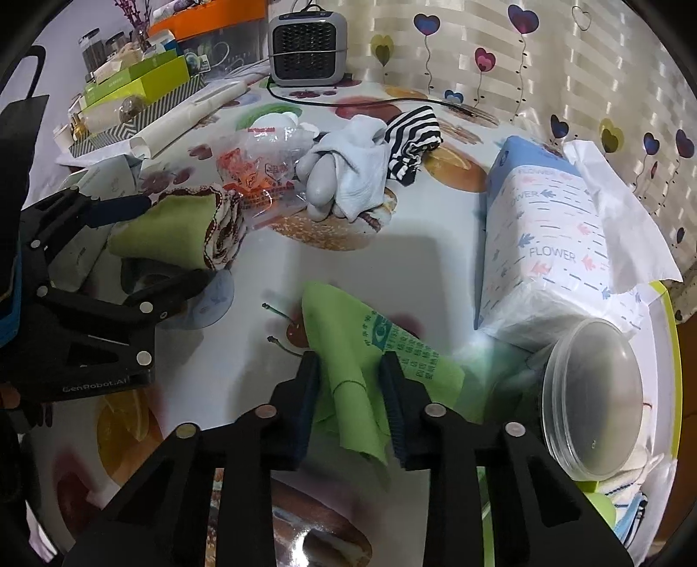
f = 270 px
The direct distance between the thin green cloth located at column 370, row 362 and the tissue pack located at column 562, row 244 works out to 4.1 inches.
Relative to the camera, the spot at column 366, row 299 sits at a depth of 5.8 inches.
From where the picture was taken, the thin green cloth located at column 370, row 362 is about 4.7 inches away.
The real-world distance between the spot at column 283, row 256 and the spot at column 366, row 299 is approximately 2.3 inches.
